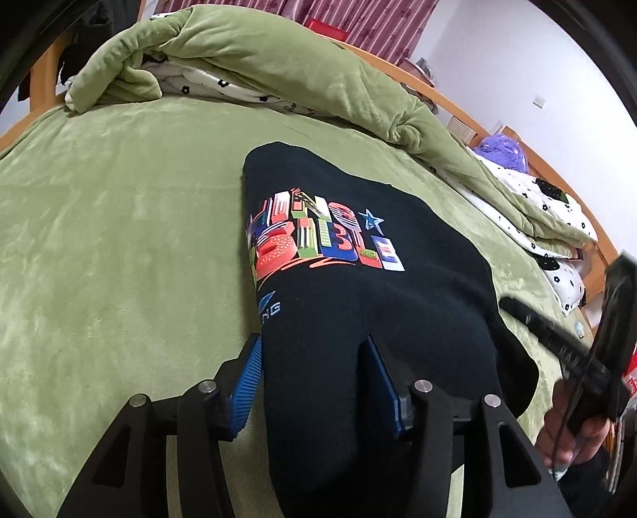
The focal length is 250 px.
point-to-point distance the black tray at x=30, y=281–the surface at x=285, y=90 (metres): can't see any black tray
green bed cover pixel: x=120, y=239
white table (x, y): not in view
